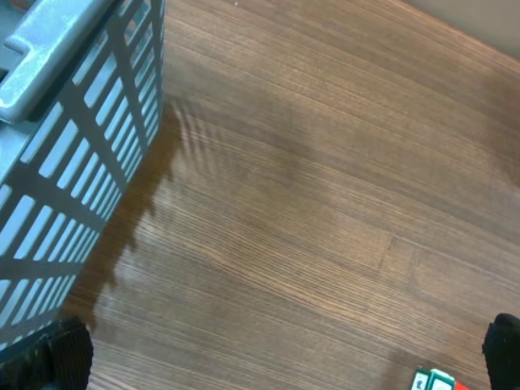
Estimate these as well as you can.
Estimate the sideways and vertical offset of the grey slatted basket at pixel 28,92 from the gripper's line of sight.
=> 0.069 m left, then 0.051 m up.
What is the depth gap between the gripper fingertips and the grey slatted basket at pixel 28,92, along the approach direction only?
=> 0.035 m.
